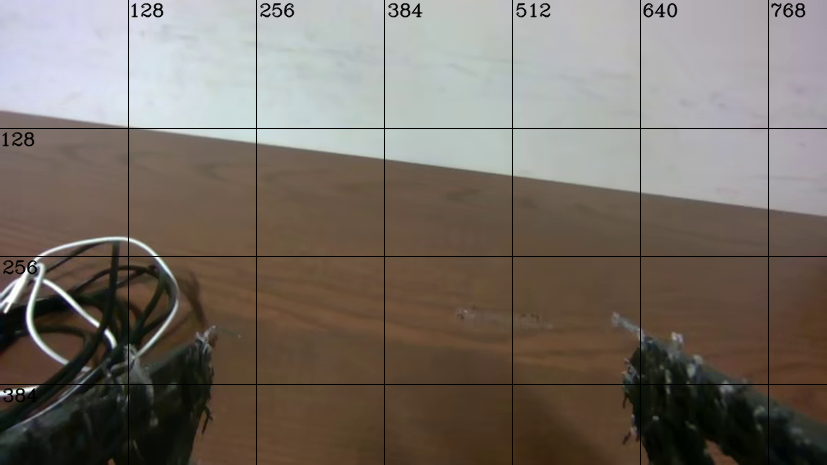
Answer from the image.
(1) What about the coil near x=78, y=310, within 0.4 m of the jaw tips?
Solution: yes
